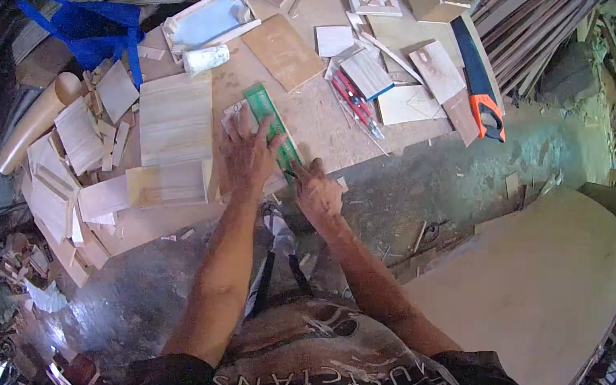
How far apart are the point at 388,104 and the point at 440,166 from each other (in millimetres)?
1111

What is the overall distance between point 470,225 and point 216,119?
174.9cm

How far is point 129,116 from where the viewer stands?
1.537ft

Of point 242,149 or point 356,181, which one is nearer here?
point 242,149

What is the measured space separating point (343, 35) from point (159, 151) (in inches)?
19.86

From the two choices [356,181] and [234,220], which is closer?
[234,220]

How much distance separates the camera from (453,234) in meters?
1.48

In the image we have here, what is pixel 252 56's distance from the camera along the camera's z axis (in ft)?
1.59

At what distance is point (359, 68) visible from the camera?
483 mm

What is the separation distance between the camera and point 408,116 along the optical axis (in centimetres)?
54.0

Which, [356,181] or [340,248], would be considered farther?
[356,181]

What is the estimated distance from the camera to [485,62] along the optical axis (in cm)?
53.2

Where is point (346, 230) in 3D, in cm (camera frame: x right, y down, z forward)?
(7.0, 6.8, 44.0)

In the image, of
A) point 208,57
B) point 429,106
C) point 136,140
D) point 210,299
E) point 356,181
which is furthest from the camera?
point 356,181

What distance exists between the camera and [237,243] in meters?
0.35

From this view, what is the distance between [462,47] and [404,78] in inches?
10.44

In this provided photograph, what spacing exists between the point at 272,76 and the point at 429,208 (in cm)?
132.3

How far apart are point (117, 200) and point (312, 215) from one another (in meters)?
0.47

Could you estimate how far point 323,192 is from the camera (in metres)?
0.46

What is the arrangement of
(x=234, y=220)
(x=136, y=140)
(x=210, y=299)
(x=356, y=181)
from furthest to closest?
(x=356, y=181)
(x=136, y=140)
(x=234, y=220)
(x=210, y=299)

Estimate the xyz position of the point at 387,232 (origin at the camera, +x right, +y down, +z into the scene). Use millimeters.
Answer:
(481, 235, 1418)

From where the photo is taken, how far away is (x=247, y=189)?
432 millimetres

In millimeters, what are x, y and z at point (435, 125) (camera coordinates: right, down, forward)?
(326, -173, 553)
